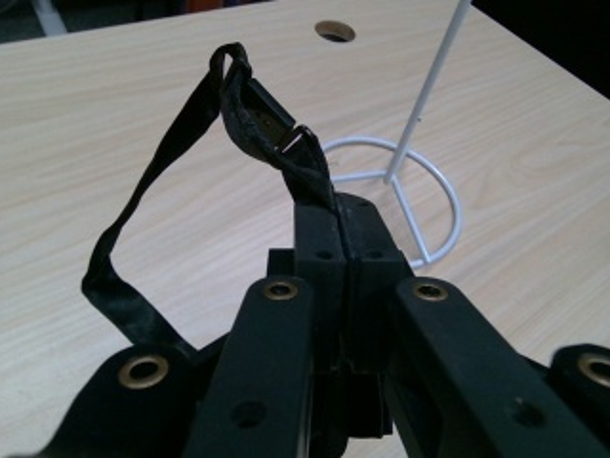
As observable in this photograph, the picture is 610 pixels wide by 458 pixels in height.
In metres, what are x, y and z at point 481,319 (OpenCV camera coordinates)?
(0.029, 0.015, 0.068)

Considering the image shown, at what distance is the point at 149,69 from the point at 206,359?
15.35 inches

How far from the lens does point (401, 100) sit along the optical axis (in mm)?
434

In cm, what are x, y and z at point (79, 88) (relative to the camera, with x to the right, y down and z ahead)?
(-19.9, -12.4, 36.2)

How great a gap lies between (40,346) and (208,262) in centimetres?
10.8

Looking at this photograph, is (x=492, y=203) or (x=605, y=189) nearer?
(x=492, y=203)

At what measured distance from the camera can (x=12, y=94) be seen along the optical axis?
344mm

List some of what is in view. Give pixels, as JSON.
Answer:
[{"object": "black strap", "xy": [185, 144]}]

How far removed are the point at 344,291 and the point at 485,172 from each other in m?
0.348

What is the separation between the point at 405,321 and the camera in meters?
0.072

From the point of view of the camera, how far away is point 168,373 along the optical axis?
60mm

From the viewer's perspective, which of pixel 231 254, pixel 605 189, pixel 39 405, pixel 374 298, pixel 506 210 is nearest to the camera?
pixel 374 298

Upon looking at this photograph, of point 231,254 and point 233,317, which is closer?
point 233,317

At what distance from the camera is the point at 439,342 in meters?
0.063

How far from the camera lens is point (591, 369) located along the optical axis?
0.061 metres

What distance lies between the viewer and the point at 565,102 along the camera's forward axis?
0.489 metres

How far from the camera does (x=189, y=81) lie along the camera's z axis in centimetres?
39.4

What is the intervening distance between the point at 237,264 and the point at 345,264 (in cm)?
20.6
